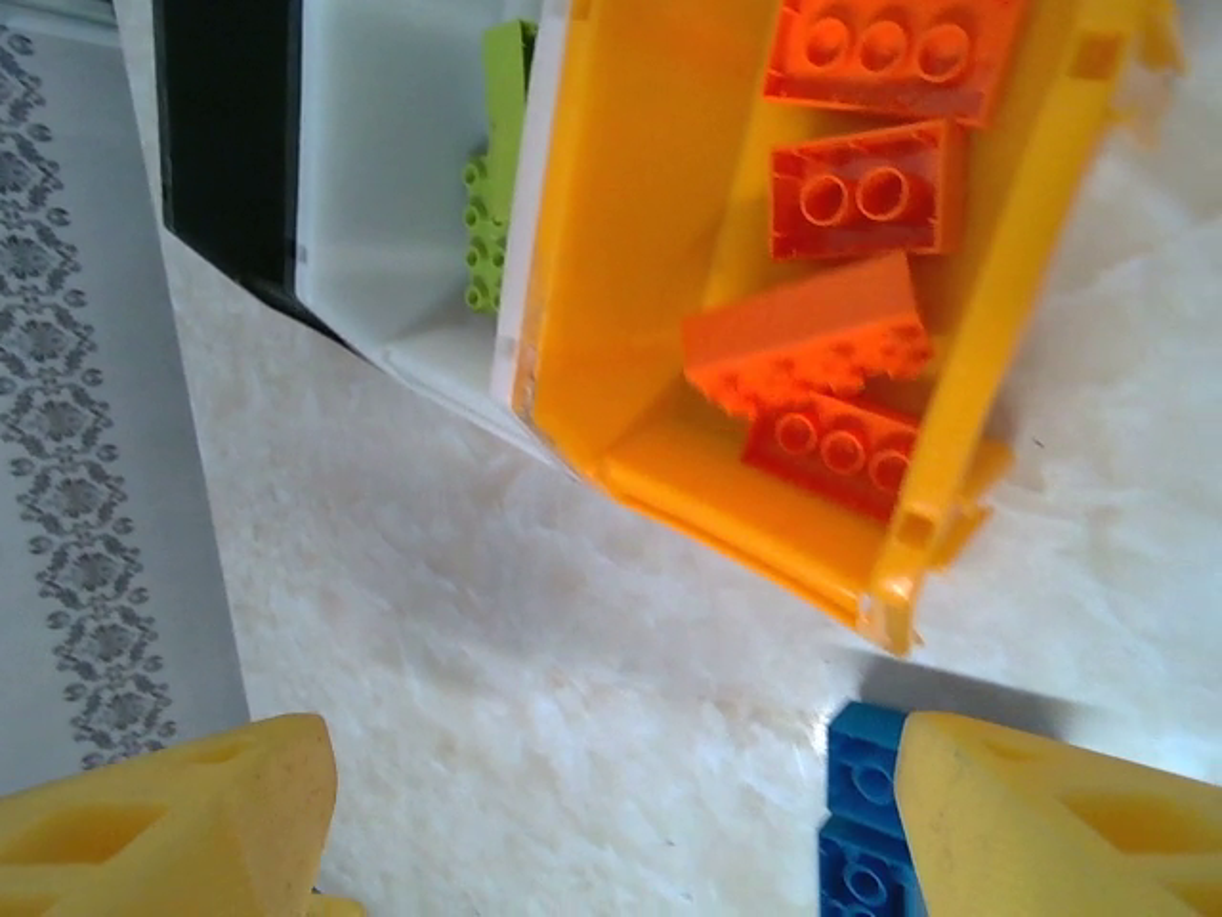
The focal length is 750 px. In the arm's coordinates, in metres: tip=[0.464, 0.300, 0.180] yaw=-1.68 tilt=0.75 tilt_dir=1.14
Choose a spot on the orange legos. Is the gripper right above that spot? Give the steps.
Orange legos: pixel (841, 191)
Where the gripper would land: (892, 559)
Offset right in the image ≈ -0.043 m
Offset up in the image ≈ 0.083 m
Image right, in the arm's axes = (cos(yaw), sin(yaw)) = (cos(-1.68), sin(-1.68)) = (-0.109, -0.994)
Image up, in the arm's axes = (-sin(yaw), cos(yaw)) = (0.994, -0.109)
Move = offset right * image right + offset up * image up = -0.043 * (-0.109, -0.994) + 0.083 * (0.994, -0.109) = (0.087, 0.034) m
New position = tip + move = (0.464, 0.300) + (0.087, 0.034) = (0.551, 0.334) m
Distance to move = sqrt(0.087^2 + 0.034^2) = 0.093 m
Lined up (within 0.02 m)? 0.093 >= 0.02, so no
